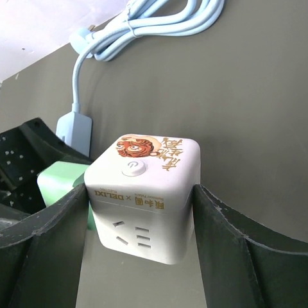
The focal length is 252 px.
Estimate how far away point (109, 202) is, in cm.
13.3
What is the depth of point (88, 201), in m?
0.136
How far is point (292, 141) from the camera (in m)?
0.149
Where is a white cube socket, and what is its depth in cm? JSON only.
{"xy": [149, 160], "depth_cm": 13.9}
